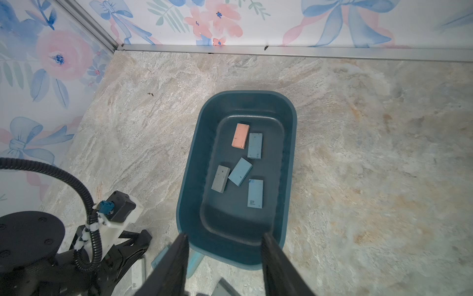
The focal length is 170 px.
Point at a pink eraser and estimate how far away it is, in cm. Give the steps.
Location: (242, 130)
Edge pixels: (237, 147), (243, 124)
Size in pixels = √((243 - 237)² + (147 - 124)²) = 24 px
True size ≈ 4.6 cm
Distance = focal length · true size / size in pixels = 170 · 4.6 / 24 = 32.6 cm
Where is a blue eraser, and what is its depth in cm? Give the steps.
Location: (244, 165)
Edge pixels: (233, 182), (247, 161)
Size in pixels = √((247 - 233)² + (182 - 161)²) = 25 px
True size ≈ 4.4 cm
Distance = focal length · true size / size in pixels = 170 · 4.4 / 25 = 29.9 cm
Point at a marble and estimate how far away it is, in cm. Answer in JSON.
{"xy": [380, 236], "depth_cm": 23.2}
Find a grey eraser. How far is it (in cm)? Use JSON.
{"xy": [222, 173], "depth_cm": 30.8}
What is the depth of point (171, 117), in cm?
40.4
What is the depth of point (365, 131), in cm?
27.3
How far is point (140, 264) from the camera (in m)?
0.317
